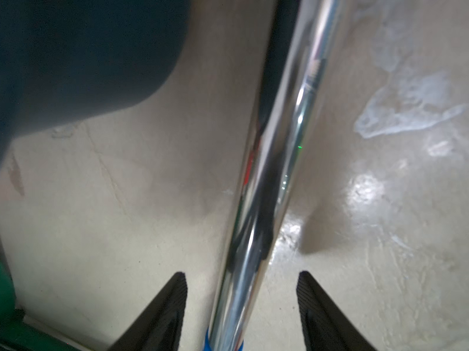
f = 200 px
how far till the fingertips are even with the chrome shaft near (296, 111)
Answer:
Along where the gripper points, the separation between its tips and the chrome shaft near (296, 111) is 0.7 inches.
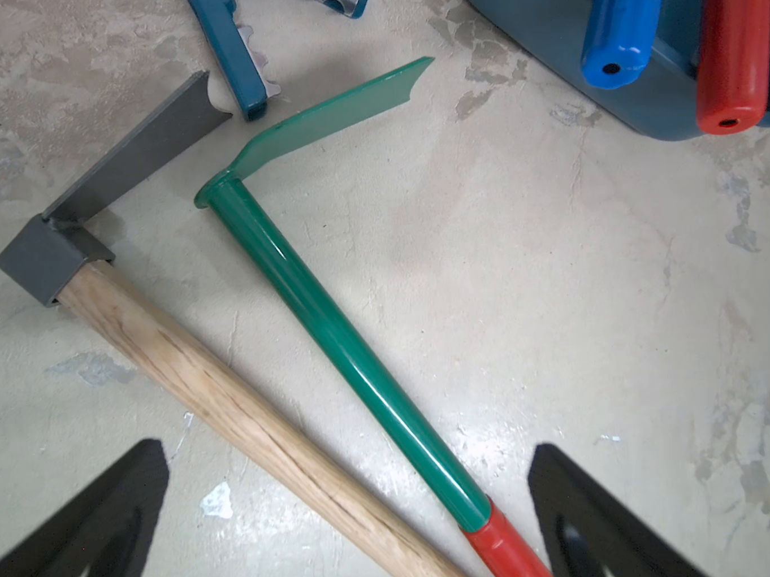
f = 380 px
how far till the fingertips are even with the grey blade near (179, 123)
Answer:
Along where the gripper points, the separation between its tips and the grey blade near (179, 123) is 5.3 inches.
